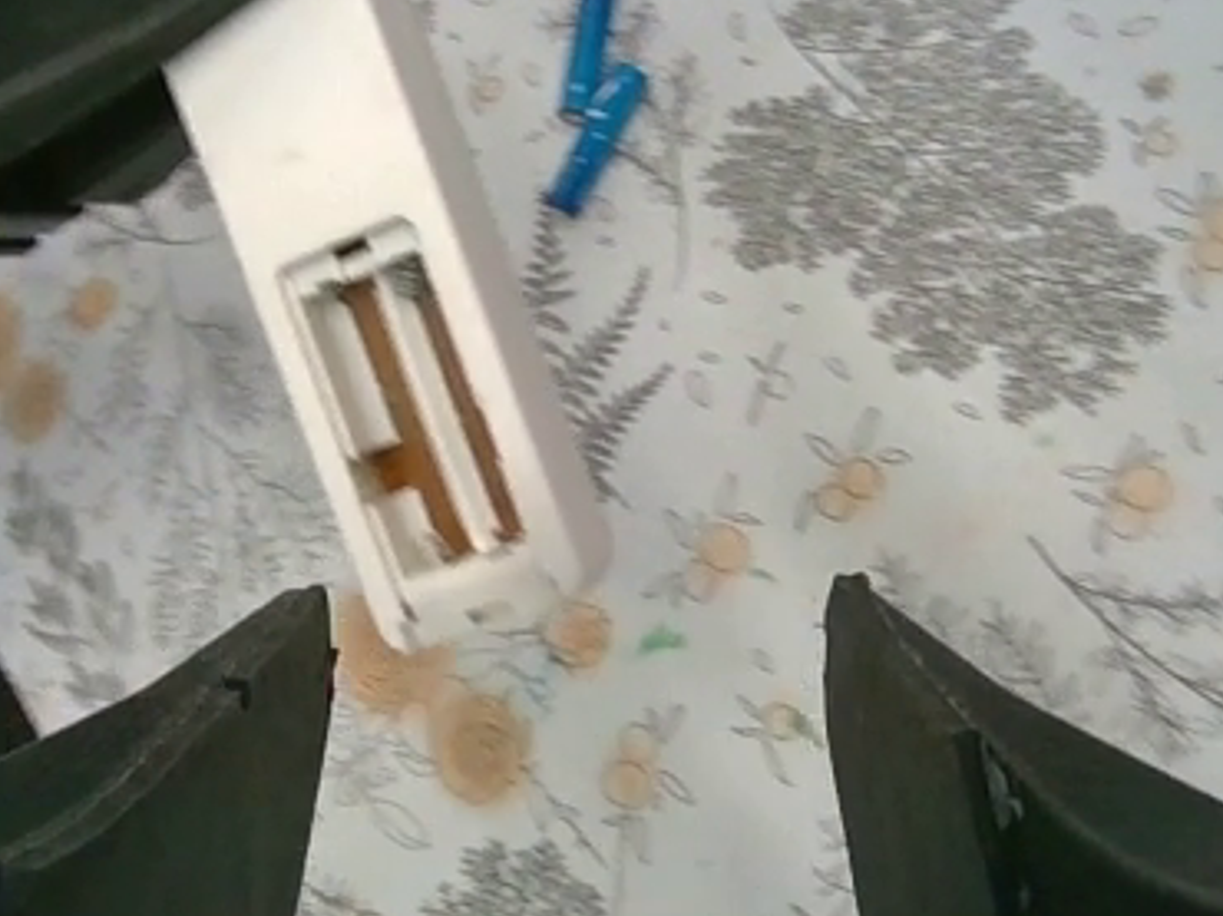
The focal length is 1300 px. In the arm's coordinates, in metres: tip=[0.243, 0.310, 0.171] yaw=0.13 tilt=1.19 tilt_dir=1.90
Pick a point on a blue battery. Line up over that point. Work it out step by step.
Blue battery: pixel (613, 107)
Spot straight below the gripper: (906, 712)
Offset right in the picture ≈ -0.065 m
Offset up in the picture ≈ 0.160 m
Picture right, in the arm's axes = (cos(yaw), sin(yaw)) = (cos(0.13), sin(0.13)) = (0.992, 0.130)
Picture up, in the arm's axes = (-sin(yaw), cos(yaw)) = (-0.130, 0.992)
Move = offset right × picture right + offset up × picture up = -0.065 × (0.992, 0.130) + 0.160 × (-0.130, 0.992) = (-0.085, 0.150) m
Goal = tip + move = (0.243, 0.310) + (-0.085, 0.150) = (0.158, 0.460) m
Distance to move = √((-0.085)² + 0.150²) = 0.172 m
Lined up already (within 0.02 m)? 0.172 ≥ 0.02, so no
